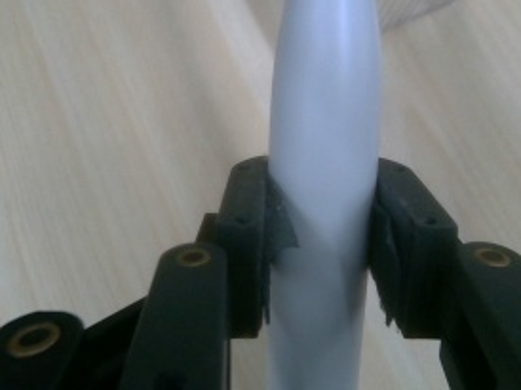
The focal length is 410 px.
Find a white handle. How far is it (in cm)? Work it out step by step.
Pixel: (324, 153)
Opposite edges: (269, 159), (377, 164)
Size in pixels = √((377 − 269)² + (164 − 159)²) = 108 px
Real size ≈ 2.4 cm
Distance from the camera = focal length × real size ÷ size in pixels = 410 × 2.4 ÷ 108 = 9.1 cm
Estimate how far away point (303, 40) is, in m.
0.086
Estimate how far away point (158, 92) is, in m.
0.190
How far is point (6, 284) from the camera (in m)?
0.168
